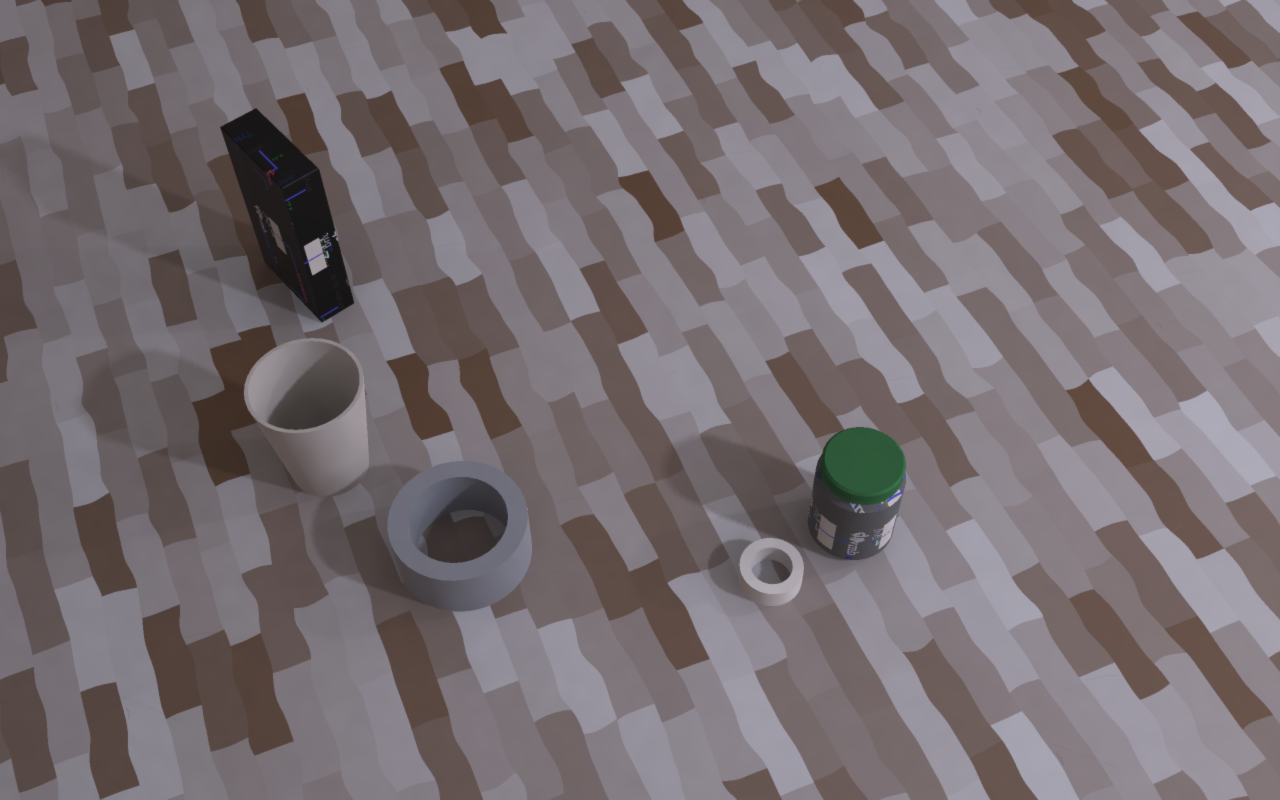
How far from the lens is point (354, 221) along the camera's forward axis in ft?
4.32

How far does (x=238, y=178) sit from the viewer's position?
3.923 feet

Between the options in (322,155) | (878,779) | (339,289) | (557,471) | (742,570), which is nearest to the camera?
(878,779)

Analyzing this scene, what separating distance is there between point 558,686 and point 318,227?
16.80 inches

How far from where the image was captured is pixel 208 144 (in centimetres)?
137.9

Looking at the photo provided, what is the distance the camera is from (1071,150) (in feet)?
4.48

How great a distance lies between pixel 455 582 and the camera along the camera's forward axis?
3.408 ft

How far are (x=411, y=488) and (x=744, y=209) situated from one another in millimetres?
437

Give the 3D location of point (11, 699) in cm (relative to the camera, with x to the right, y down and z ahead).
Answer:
(-46.0, 21.9, 103.6)

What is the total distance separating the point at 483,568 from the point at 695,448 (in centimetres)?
21.8

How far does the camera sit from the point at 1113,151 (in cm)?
136.4

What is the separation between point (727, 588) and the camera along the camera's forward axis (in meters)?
1.08

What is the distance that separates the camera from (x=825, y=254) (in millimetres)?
1288

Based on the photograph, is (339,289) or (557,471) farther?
(339,289)

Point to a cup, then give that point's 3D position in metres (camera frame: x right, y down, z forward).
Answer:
[311,400], at (-0.264, 0.000, 1.138)

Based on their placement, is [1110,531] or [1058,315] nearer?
[1110,531]

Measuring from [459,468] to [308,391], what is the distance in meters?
0.14

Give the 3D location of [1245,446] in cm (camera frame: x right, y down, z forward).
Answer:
(49.6, 3.8, 116.0)
